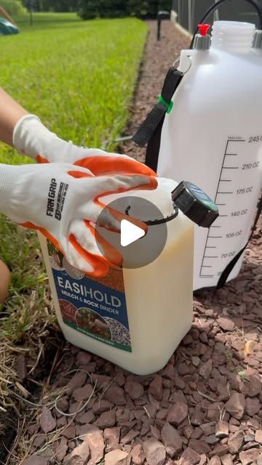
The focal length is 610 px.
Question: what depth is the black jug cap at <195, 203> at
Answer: 733 millimeters

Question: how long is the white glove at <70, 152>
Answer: 218 millimeters

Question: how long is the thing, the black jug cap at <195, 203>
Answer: 62 millimeters

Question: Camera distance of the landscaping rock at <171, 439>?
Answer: 827 millimeters

